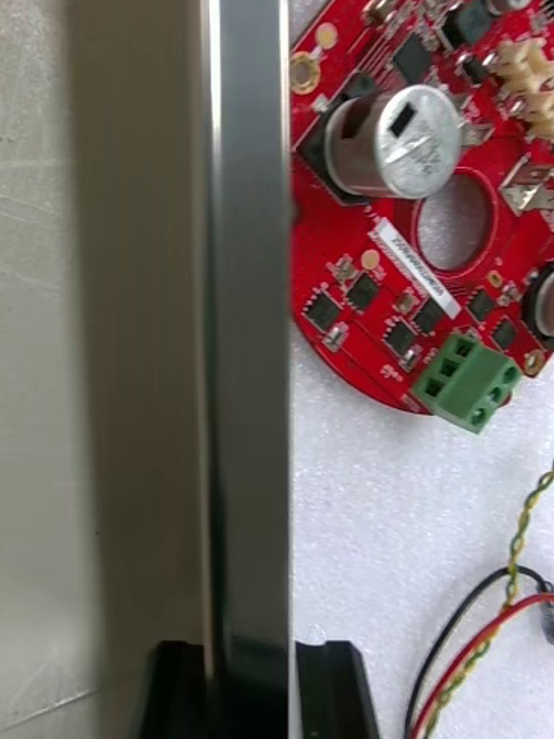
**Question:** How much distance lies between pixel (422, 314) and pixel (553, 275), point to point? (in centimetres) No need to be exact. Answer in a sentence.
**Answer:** Between pixel (422, 314) and pixel (553, 275), the distance is 4cm.

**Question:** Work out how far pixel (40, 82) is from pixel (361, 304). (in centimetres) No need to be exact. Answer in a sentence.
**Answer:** The Euclidean distance from pixel (40, 82) to pixel (361, 304) measures 7cm.

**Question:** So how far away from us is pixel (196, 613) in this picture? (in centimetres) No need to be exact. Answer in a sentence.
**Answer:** In camera coordinates, pixel (196, 613) has a depth of 12cm.

